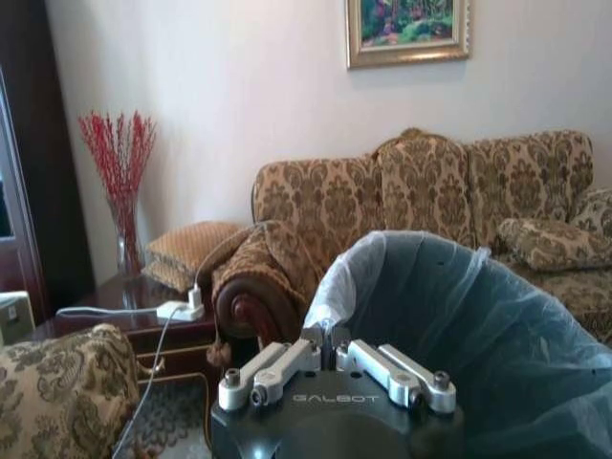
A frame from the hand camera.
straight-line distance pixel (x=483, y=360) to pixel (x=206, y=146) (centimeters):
201
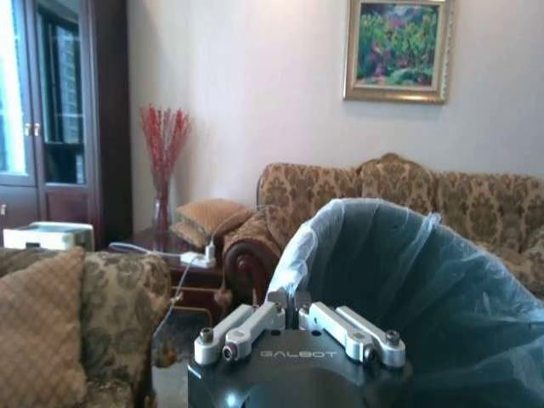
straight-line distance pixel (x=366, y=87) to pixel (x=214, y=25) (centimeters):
130
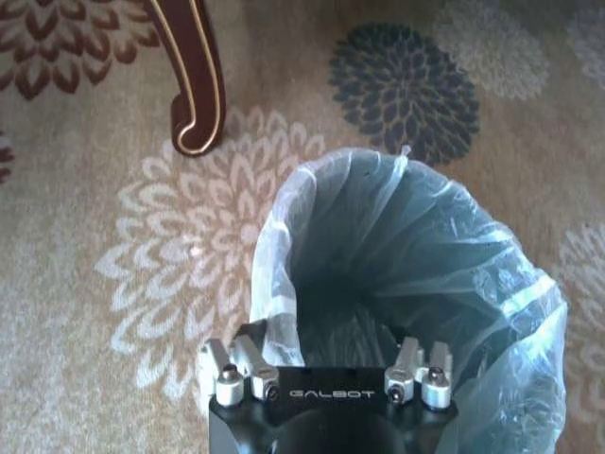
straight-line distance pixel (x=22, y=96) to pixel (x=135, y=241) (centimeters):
35
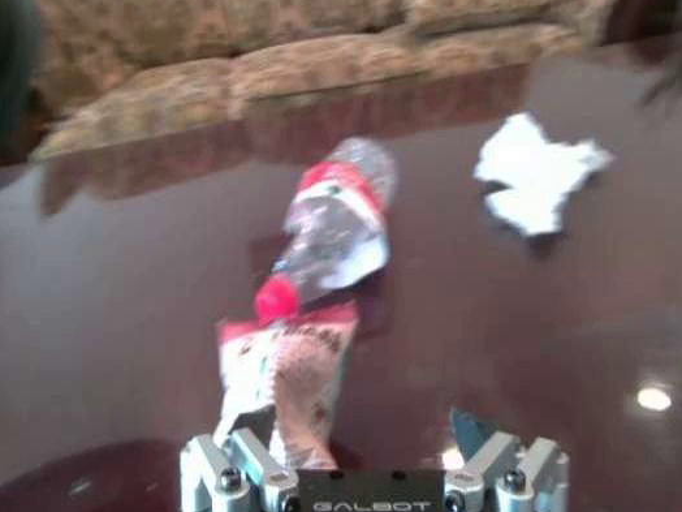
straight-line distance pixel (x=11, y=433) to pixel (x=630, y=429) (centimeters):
42
